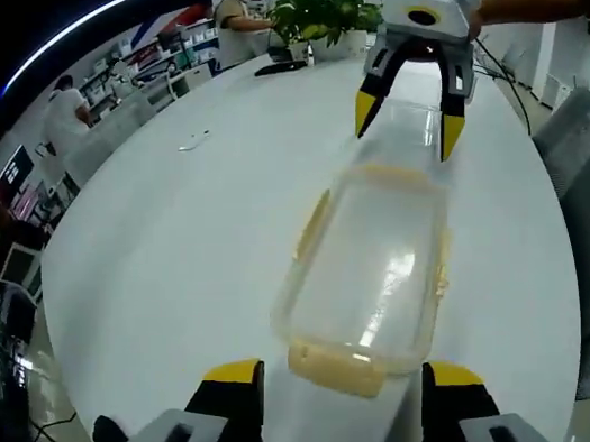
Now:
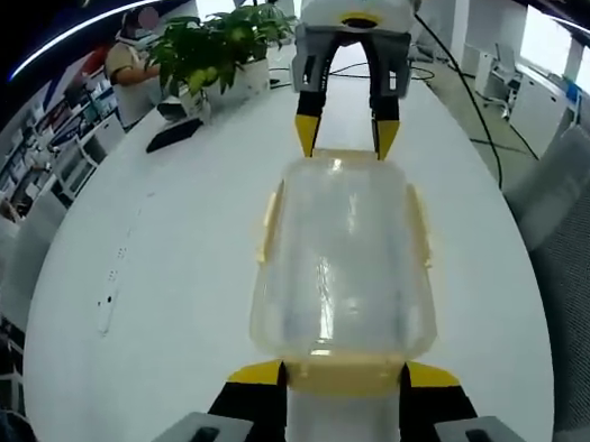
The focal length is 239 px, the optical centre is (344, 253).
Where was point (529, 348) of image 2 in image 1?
[542, 209]
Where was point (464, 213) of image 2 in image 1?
[494, 130]
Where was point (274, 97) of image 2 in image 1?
hidden
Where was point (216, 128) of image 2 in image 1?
[316, 72]
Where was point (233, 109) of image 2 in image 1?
[333, 61]
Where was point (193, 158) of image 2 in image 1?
[299, 78]
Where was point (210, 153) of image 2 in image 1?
[314, 76]
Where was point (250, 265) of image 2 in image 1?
[335, 115]
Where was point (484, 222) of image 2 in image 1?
[509, 139]
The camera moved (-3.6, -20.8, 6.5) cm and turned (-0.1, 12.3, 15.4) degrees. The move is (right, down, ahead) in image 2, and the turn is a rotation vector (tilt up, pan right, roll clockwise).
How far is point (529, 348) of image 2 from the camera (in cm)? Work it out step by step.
In image 1: (542, 209)
Lens distortion: too large to triangulate
Depth by eye ≈ 18.2 cm
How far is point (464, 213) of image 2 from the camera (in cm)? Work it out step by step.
In image 1: (494, 130)
Lens distortion: too large to triangulate
Depth by eye ≈ 27.8 cm
